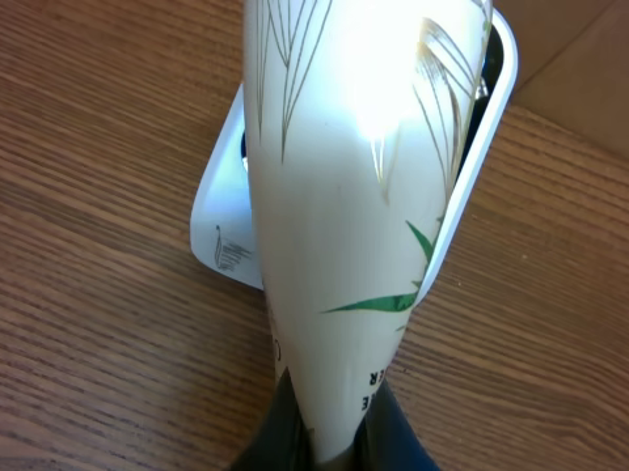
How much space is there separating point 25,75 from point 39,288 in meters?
0.10

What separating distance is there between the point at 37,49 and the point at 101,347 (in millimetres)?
145

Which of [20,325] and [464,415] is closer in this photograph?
[20,325]

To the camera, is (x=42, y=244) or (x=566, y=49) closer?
(x=42, y=244)

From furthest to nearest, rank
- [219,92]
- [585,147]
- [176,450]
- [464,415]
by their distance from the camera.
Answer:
1. [585,147]
2. [219,92]
3. [464,415]
4. [176,450]

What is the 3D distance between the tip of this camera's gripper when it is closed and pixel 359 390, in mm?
27

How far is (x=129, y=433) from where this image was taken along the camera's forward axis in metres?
0.17

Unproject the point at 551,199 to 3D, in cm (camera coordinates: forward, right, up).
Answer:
(23.6, 13.5, 2.1)

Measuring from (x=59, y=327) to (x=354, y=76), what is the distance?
170 millimetres

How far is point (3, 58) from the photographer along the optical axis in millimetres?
201

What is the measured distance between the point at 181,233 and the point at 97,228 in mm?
35

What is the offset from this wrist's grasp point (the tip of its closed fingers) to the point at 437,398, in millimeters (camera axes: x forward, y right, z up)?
(101, 54, -42)

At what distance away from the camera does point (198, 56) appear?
21.9 centimetres

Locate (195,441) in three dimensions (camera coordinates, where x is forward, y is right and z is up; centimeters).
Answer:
(17.4, -4.8, -8.4)

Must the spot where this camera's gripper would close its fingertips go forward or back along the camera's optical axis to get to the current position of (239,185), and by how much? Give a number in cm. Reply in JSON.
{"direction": "forward", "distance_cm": 4.4}

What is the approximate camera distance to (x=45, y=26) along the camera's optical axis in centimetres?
20.9

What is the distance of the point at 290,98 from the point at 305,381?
4.5cm

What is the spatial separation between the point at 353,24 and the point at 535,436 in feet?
0.70

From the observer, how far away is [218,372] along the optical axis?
0.599 ft

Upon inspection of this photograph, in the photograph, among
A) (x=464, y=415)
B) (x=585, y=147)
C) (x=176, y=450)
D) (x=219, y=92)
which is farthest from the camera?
(x=585, y=147)

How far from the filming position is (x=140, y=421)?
0.17 meters

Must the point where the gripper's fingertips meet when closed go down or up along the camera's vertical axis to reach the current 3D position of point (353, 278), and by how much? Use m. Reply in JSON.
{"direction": "up", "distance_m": 0.028}

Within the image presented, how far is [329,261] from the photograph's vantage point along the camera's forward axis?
64 mm

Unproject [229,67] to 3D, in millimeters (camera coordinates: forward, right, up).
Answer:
(221, -43, 87)

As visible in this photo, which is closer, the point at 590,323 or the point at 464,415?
the point at 464,415

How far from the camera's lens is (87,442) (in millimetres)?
168

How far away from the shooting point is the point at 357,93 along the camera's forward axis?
6.1 cm
